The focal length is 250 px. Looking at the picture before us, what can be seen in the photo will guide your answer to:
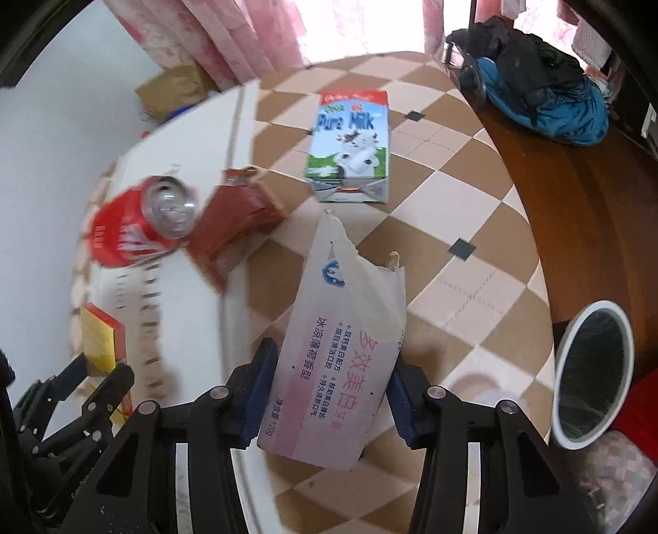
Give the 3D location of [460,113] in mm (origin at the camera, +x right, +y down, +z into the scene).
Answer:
(113, -141, 160)

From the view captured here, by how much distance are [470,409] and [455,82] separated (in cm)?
106.2

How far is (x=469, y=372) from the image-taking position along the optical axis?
4.98 inches

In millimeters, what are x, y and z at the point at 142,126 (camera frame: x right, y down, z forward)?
(-707, -587, 647)

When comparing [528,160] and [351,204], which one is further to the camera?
[528,160]

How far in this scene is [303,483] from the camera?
0.133m

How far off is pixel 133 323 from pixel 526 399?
329mm

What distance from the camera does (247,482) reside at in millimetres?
140

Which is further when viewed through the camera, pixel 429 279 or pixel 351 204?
pixel 351 204

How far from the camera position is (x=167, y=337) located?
0.177 meters

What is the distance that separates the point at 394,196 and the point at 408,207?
1.3 centimetres

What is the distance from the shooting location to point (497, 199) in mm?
142

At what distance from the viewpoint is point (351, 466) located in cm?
8.8

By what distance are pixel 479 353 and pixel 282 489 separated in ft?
0.535

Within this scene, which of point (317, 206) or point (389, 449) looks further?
point (317, 206)

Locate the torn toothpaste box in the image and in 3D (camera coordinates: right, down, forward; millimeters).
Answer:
(344, 357), at (7, 32, 98)

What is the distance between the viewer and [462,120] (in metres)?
0.158

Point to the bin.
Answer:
[592, 374]

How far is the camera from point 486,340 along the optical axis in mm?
128
